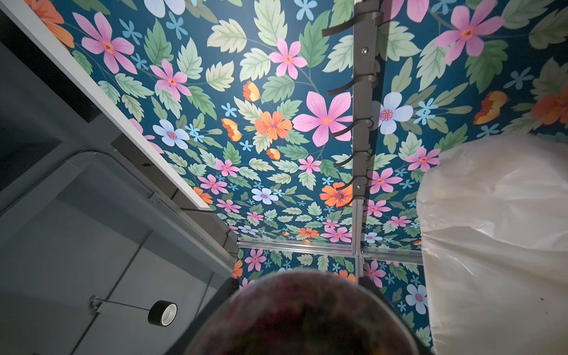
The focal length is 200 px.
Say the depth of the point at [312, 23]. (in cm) 28.9 centimetres.
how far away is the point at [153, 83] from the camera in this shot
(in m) 0.406 metres.
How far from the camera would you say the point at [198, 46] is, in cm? 33.6 centimetres.
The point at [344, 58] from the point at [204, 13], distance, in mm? 223 millimetres.
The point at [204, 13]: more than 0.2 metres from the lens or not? Yes.
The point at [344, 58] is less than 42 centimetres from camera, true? Yes.
